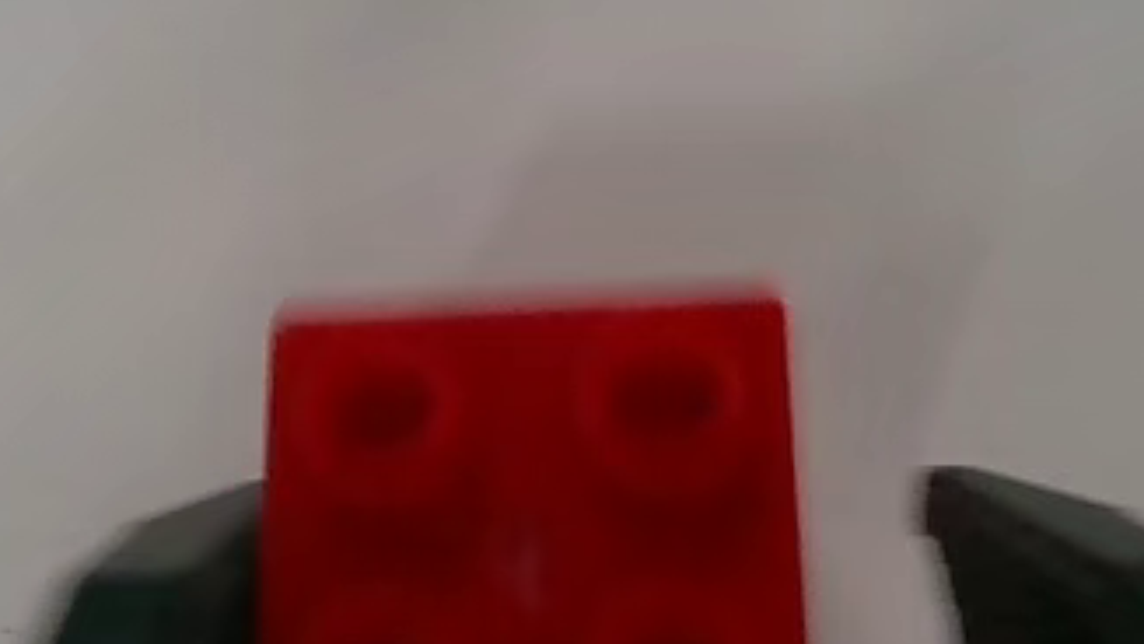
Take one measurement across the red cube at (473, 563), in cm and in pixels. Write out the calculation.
Real size ≈ 3.4 cm
Opposite edges: (263, 567), (798, 557)
Apparent size = √((798 − 263)² + (567 − 557)²) = 535 px
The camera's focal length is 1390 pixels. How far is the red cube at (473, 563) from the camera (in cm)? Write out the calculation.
Depth = focal length × real size / apparent size = 1390 × 3.4 / 535 = 8.8 cm
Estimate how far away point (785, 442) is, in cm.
8.8
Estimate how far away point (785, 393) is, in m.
0.089
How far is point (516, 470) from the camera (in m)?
0.090
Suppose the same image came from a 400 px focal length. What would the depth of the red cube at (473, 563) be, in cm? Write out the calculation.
Depth = focal length × real size / apparent size = 400 × 3.4 / 535 = 2.5 cm
